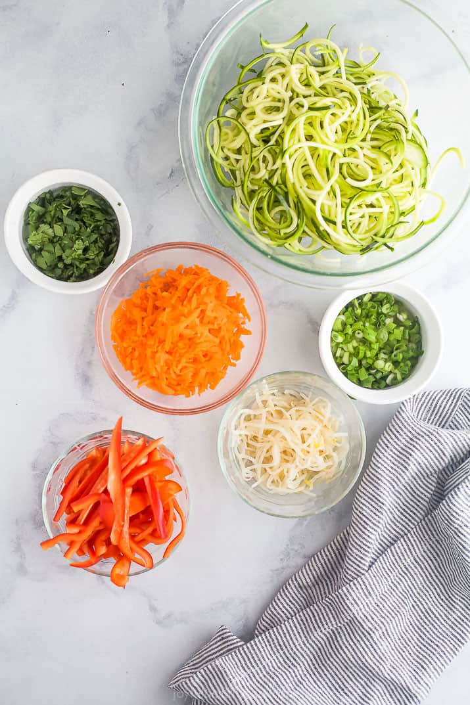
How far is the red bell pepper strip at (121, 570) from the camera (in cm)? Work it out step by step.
Edges: (124, 556), (117, 586)
True size ~ 2.1 cm
Size in pixels = sqrt((124 - 117)**2 + (586 - 556)**2) = 31 px
Focal length ~ 1070 px
Depth = focal length * true size / size in pixels = 1070 * 2.1 / 31 = 72.5 cm
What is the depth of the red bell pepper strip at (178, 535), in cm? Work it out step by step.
Edges: (178, 505), (165, 559)
True size ~ 3.9 cm
Size in pixels = sqrt((178 - 165)**2 + (559 - 505)**2) = 56 px
Depth = focal length * true size / size in pixels = 1070 * 3.9 / 56 = 74.5 cm
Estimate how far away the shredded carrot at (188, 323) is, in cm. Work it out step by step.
Edges: (110, 331), (251, 331)
True size ~ 9.6 cm
Size in pixels = 251 - 110 = 141 px
Depth = focal length * true size / size in pixels = 1070 * 9.6 / 141 = 72.9 cm
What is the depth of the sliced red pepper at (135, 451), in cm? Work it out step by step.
Edges: (143, 436), (122, 467)
True size ~ 2.6 cm
Size in pixels = sqrt((143 - 122)**2 + (467 - 436)**2) = 37 px
Depth = focal length * true size / size in pixels = 1070 * 2.6 / 37 = 75.2 cm
